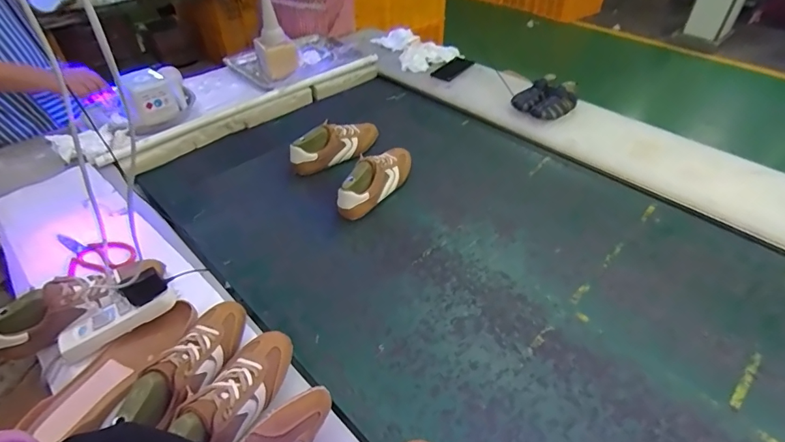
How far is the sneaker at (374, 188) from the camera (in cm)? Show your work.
Opposite edges: (337, 210), (409, 153)
Actual size parallel to the image plane ≈ 21.4 cm
Size in pixels = √((409 - 337)² + (210 - 153)²) = 92 px
Focal length ≈ 440 px
Distance from the camera = focal length × actual size / size in pixels = 440 × 21.4 / 92 = 102.3 cm
